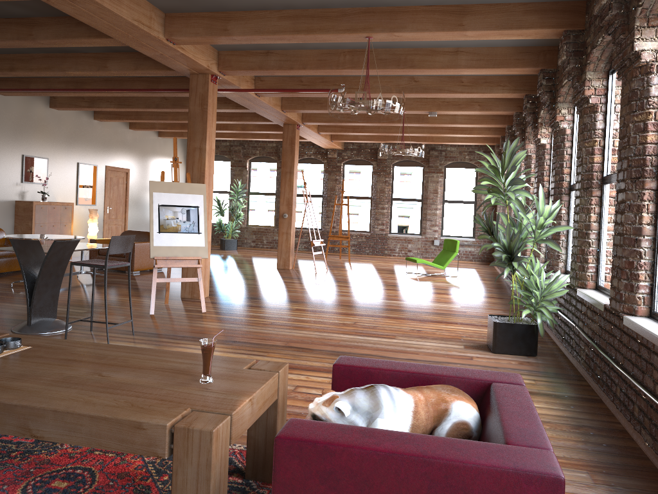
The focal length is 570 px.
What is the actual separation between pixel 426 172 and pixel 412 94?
768 centimetres

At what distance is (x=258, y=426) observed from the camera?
2674 millimetres

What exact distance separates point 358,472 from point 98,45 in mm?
6396

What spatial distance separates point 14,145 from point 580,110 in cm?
989

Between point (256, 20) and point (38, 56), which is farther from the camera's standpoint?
point (38, 56)

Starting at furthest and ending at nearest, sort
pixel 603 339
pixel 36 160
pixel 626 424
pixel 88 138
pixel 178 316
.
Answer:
pixel 88 138 → pixel 36 160 → pixel 178 316 → pixel 603 339 → pixel 626 424

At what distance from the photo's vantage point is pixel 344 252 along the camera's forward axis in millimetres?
16765

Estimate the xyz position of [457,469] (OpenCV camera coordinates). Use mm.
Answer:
(376, 727, 1661)

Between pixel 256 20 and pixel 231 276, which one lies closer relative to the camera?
pixel 256 20

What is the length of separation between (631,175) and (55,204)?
34.8ft

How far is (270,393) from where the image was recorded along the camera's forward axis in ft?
8.26

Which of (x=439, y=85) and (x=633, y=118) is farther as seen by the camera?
(x=439, y=85)

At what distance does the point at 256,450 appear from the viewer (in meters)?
2.68

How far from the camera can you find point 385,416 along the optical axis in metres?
2.13

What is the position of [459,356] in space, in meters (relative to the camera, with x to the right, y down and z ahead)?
(1.23, 1.27, 5.34)

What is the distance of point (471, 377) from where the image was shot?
2527 millimetres

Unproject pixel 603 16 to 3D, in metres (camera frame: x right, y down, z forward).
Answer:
(1.99, -1.48, 4.12)

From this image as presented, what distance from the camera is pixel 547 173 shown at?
8100 mm

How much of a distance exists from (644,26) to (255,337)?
4.22 meters

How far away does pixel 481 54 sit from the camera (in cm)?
698

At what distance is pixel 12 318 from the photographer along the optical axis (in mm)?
6050

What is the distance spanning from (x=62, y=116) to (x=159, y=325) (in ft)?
25.7

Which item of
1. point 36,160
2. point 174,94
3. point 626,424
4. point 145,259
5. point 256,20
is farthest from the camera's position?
point 36,160
